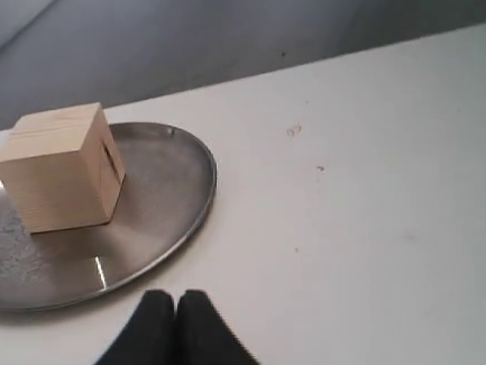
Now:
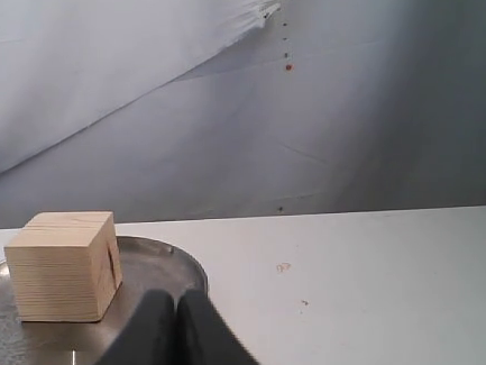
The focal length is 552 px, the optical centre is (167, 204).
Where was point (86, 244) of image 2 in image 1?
[78, 147]
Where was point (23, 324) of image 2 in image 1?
[32, 236]
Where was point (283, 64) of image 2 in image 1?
out of view
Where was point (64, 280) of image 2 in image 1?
[63, 187]
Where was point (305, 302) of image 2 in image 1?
[321, 168]
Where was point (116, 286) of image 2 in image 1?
[120, 181]
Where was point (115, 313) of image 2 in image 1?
[124, 211]
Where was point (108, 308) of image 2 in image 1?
[115, 206]
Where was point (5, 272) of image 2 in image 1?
[0, 186]
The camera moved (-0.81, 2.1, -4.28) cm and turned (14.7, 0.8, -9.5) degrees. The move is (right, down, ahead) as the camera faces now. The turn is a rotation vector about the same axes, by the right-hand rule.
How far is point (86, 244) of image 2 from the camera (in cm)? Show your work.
In image 1: (78, 147)
Lens distortion: small
Without the rotation = (78, 147) rotated by (-14.7, -0.8, 9.5) degrees = (69, 274)
Parallax in y = 274 - 244 = 30 px
Pixels from centre = 274 - 204 = 70 px
Depth = (focal length × move down - pixels from centre × move ahead) / parallax = (552 × 2.1 - 70 × (-4.28)) / 30 = (1159.2 - (-299.6)) / 30 = 1458.8 / 30 = 48.6 cm
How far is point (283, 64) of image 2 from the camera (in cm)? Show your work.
In image 1: out of view, so can't triangulate
Depth by eye ≈ 85.4 cm
